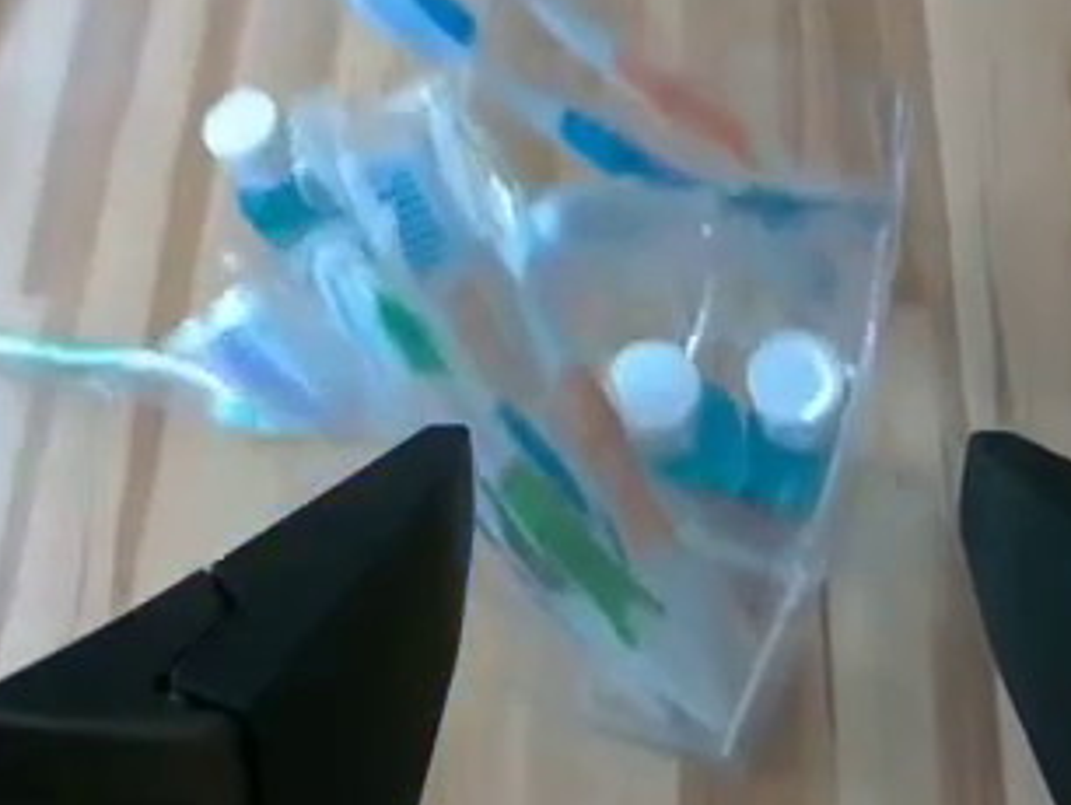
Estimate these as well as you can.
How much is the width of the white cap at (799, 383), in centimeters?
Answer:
The white cap at (799, 383): about 2.3 centimeters.
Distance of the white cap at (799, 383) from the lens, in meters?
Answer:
0.267 meters or so.
